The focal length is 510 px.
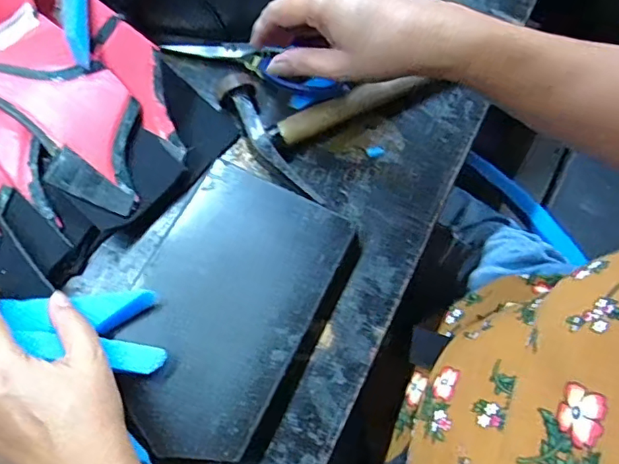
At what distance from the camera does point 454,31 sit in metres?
0.345

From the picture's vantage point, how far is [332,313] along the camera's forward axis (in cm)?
40.0

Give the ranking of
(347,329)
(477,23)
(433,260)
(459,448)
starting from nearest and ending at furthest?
(459,448) < (477,23) < (347,329) < (433,260)

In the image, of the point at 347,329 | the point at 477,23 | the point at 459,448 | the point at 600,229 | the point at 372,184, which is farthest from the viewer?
the point at 600,229

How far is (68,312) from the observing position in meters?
0.330

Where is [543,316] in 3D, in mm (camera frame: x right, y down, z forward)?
(132, 48, 298)

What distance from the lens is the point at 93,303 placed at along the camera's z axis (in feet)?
1.152

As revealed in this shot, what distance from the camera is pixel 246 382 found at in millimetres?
353

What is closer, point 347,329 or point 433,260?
point 347,329

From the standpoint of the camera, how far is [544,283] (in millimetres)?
489

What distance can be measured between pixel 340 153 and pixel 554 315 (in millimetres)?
230

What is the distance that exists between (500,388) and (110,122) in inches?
13.64

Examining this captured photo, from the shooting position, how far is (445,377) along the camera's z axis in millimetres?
384

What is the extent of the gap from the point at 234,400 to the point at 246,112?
0.234 metres

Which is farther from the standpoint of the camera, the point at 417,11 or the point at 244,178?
the point at 244,178

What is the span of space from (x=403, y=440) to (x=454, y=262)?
0.232m

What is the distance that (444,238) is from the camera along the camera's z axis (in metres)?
0.593

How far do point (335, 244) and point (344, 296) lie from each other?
0.043 meters

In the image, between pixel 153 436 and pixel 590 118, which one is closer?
pixel 153 436

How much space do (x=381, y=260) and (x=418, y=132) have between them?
131 mm

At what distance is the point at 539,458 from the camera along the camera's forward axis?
0.254 meters

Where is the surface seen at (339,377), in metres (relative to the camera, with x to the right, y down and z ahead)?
(0.022, 0.109, 0.381)

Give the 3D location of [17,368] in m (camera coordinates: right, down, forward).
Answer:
(-0.172, 0.080, 0.288)
